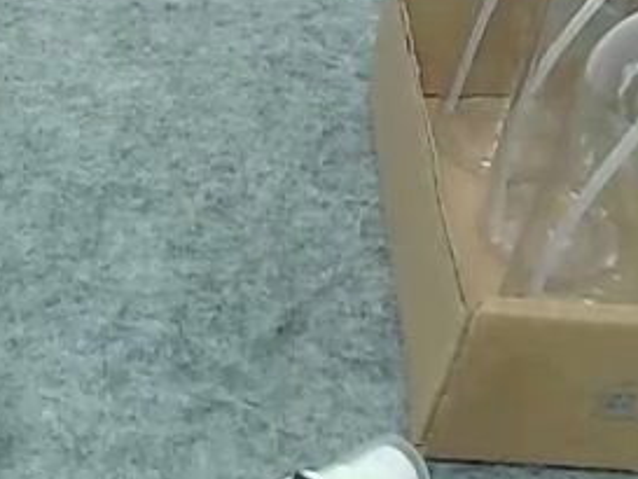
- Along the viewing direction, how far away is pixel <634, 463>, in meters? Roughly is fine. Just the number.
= 0.26
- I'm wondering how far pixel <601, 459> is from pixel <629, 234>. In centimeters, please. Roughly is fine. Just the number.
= 5
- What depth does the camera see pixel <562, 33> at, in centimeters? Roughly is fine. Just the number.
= 28
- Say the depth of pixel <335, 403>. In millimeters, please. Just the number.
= 276
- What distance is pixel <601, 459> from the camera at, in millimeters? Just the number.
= 262
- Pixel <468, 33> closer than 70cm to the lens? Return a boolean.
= True
